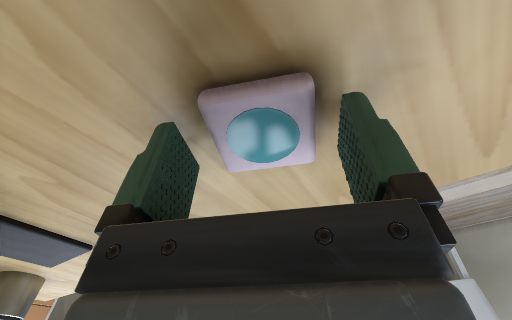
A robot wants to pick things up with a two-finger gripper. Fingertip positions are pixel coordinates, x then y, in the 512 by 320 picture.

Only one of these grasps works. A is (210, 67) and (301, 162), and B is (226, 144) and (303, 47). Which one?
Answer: A

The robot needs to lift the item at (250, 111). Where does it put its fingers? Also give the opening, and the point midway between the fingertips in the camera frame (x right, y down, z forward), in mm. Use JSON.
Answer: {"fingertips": [[197, 134], [333, 113]], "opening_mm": 82, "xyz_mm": [4, -21, 139]}

